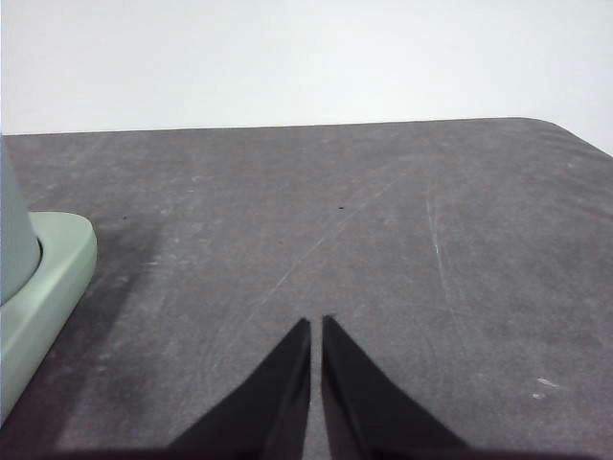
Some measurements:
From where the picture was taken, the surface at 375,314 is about 32.0 centimetres away.
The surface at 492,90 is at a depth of 70.1 centimetres.
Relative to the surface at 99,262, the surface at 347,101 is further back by 31.6 centimetres.
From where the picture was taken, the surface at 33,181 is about 52.7 centimetres away.
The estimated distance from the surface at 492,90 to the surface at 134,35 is 55.6 centimetres.
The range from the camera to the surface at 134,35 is 63.0 centimetres.
